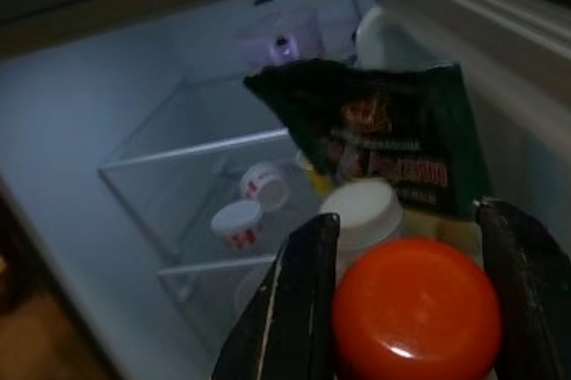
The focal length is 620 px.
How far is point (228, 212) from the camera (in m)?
0.767
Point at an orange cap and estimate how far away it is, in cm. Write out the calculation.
Location: (415, 313)
Opposite edges: (332, 321), (499, 321)
Size in pixels = 499 - 332 = 167 px
Physical size ≈ 2.2 cm
Distance from the camera = focal length × physical size / size in pixels = 620 × 2.2 / 167 = 8.2 cm
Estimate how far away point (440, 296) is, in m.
0.082
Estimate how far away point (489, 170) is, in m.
0.295
